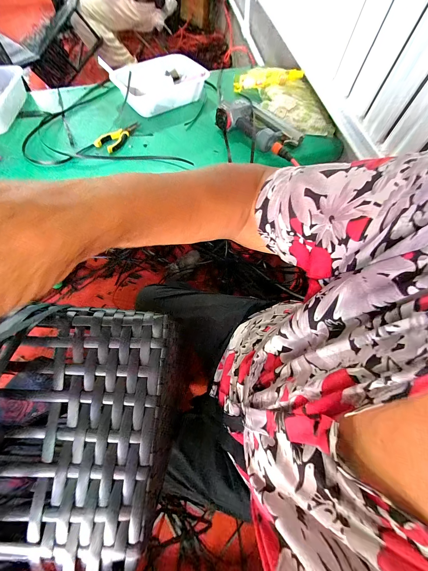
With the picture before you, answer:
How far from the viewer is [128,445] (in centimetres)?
18.4

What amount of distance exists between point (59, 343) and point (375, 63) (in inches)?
32.79

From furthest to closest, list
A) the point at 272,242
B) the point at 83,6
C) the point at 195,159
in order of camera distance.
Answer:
1. the point at 83,6
2. the point at 195,159
3. the point at 272,242

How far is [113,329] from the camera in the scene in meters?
0.200

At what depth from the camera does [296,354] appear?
0.876 ft

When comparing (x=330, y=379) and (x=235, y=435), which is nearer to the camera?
(x=330, y=379)

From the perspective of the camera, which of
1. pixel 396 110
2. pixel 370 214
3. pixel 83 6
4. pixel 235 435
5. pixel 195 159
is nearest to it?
pixel 370 214

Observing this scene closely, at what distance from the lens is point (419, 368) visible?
134 mm

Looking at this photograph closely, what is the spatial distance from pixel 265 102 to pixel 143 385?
0.869 m

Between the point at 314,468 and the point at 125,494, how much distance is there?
0.152 m

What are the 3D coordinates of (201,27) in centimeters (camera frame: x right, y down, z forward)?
(-10.6, -227.4, 195.1)

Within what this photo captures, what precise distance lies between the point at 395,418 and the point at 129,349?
0.199 meters

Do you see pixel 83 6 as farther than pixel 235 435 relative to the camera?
Yes

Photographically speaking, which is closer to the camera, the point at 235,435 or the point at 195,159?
the point at 235,435

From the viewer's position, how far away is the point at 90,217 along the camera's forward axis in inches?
3.97

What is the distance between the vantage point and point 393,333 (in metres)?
0.157

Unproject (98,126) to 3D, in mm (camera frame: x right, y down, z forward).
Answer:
(-368, -504, 704)

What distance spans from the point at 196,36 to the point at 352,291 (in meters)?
2.307

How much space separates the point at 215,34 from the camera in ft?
6.273

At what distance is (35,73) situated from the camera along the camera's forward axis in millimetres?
1517

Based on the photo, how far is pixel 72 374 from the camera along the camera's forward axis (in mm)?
191

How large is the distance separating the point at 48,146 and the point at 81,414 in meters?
0.756

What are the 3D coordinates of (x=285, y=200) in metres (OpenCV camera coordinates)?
(0.069, -0.082, 0.213)
